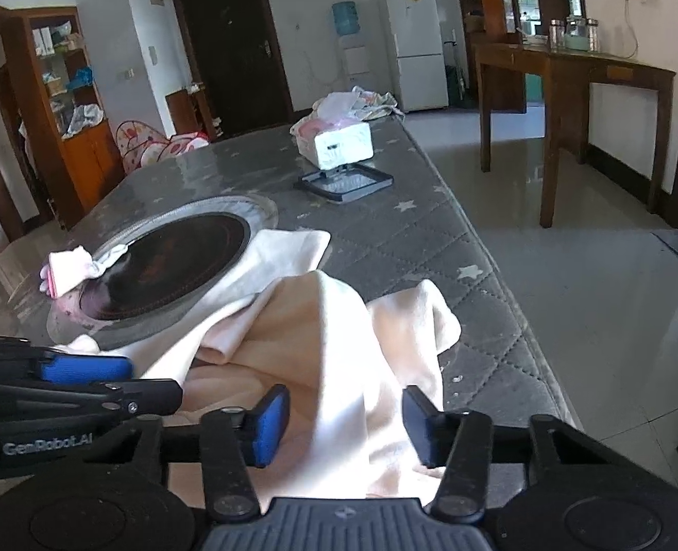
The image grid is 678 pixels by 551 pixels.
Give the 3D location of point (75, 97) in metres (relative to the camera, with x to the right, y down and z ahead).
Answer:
(-2.574, -1.800, 2.802)

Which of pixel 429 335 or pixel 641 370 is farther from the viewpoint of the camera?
pixel 641 370

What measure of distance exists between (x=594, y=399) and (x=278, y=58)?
4255 mm

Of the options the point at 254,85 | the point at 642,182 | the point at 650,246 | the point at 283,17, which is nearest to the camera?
the point at 650,246

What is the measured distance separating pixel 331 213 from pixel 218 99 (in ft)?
14.239

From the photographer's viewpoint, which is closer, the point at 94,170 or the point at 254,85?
the point at 94,170

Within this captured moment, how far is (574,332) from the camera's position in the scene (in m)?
1.051

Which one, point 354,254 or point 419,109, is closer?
point 354,254

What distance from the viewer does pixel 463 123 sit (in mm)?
3142

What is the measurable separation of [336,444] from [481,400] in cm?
10.3

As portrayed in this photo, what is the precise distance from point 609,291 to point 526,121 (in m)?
2.516

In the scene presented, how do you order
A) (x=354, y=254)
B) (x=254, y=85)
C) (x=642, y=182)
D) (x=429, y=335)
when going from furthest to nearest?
(x=254, y=85), (x=642, y=182), (x=354, y=254), (x=429, y=335)

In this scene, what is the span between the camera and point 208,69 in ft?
12.475

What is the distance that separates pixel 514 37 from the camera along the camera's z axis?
9.754 ft

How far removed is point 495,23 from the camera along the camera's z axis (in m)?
2.987

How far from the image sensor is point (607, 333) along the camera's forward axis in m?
1.010

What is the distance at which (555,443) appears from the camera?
0.073 meters

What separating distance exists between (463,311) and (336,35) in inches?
167.14

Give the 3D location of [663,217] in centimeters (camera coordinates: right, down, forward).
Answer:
(166.7, -33.3, 142.7)

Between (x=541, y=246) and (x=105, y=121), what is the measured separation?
3804 mm

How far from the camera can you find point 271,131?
0.864 m

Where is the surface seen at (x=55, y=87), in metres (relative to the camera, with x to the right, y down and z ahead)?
(-2.466, -1.687, 2.350)

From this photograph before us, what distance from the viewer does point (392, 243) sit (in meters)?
0.348
